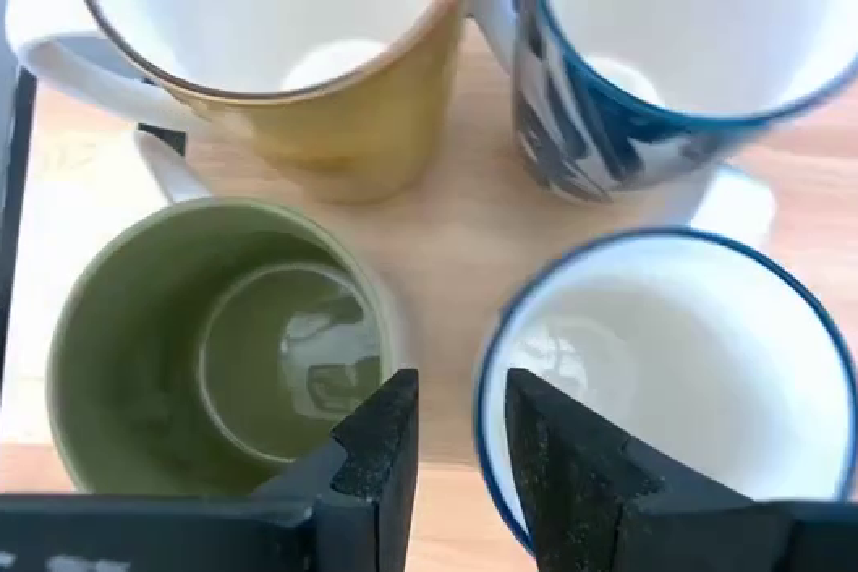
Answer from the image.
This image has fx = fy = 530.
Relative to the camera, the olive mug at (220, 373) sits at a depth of 0.220 metres.
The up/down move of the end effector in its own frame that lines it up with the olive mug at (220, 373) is 0.050 metres down.
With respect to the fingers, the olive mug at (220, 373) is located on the left.
